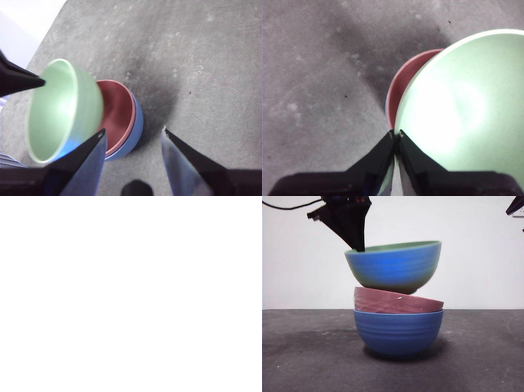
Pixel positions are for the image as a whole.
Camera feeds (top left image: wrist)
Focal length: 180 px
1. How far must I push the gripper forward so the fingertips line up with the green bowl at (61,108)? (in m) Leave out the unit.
0.189
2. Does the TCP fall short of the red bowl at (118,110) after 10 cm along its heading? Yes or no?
Yes.
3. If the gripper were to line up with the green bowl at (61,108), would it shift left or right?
left
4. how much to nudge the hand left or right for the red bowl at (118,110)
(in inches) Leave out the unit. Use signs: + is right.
-1.3
